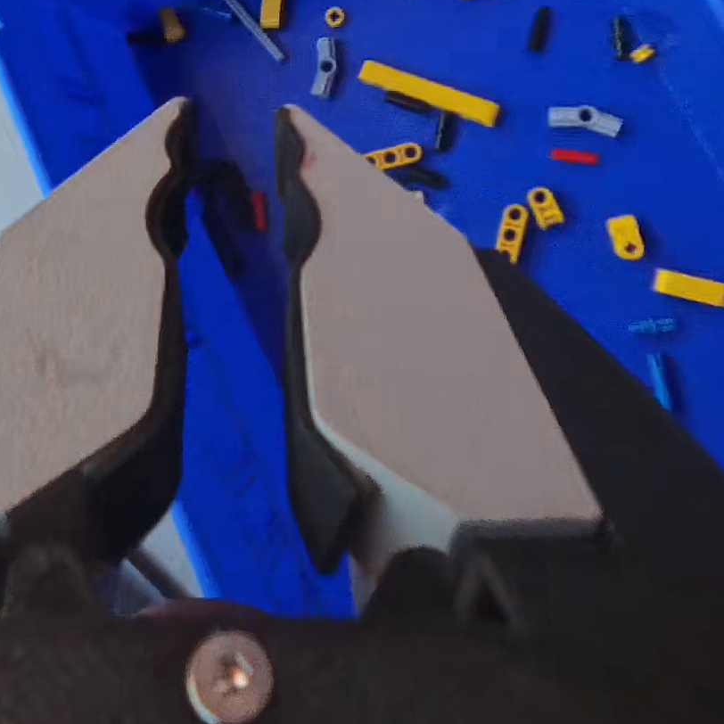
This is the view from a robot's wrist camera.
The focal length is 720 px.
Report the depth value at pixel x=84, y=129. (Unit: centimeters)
21.9
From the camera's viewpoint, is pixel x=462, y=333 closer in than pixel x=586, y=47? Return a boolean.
True
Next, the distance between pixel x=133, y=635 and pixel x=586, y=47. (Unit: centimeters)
27.5
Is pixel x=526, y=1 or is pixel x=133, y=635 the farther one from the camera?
pixel x=526, y=1
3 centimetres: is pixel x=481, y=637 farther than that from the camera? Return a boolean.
True
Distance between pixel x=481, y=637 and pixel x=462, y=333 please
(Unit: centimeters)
3.5
